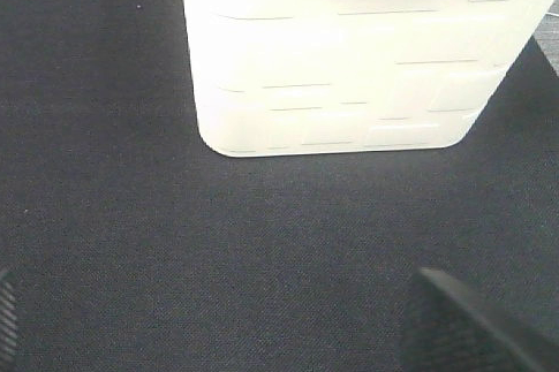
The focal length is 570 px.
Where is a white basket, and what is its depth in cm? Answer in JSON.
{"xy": [338, 43], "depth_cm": 35.0}
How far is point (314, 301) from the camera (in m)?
0.374
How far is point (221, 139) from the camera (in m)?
0.432
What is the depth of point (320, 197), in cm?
42.4
